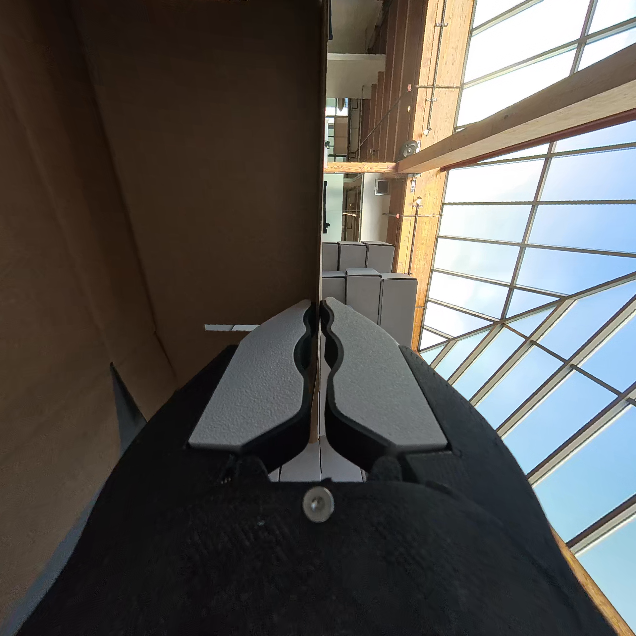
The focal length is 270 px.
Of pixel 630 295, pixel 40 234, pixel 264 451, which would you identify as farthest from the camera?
pixel 630 295

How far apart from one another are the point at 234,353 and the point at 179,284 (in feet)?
0.268

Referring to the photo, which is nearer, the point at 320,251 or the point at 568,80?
the point at 320,251

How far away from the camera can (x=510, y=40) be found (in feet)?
15.973

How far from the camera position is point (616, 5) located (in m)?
3.763

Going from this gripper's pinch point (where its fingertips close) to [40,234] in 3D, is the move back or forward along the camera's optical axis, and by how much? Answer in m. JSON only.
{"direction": "back", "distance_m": 0.052}

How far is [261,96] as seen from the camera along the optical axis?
11.5 cm

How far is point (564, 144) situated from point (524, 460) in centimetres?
536.3

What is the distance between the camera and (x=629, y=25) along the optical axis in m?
3.684

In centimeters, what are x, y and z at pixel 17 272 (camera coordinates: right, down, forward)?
(-9.6, -1.5, 8.6)

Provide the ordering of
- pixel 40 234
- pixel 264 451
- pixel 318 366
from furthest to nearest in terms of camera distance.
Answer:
pixel 318 366, pixel 40 234, pixel 264 451

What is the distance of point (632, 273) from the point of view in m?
4.102

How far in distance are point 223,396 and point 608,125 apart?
178.38 inches

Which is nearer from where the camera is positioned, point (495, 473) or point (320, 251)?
point (495, 473)

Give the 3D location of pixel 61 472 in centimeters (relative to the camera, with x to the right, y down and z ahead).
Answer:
(-9.6, 5.8, 10.0)

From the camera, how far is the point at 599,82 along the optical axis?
73.97 inches

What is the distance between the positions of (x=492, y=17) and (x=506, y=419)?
24.421 feet

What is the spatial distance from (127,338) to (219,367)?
0.268 ft

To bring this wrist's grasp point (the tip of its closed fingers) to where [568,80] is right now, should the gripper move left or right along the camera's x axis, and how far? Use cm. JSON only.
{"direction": "right", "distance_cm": 197.3}

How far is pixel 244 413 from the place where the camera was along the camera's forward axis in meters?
0.071

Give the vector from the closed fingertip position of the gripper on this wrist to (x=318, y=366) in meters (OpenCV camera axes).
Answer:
(0.000, 0.035, 0.008)

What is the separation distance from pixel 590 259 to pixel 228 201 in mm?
6447

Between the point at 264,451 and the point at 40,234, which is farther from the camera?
the point at 40,234

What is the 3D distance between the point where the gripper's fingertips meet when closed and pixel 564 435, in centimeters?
567.8

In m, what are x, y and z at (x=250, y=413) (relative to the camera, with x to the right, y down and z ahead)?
(-0.018, 0.026, 0.071)

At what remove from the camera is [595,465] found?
3.619 meters

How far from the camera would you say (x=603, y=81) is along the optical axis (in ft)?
6.068
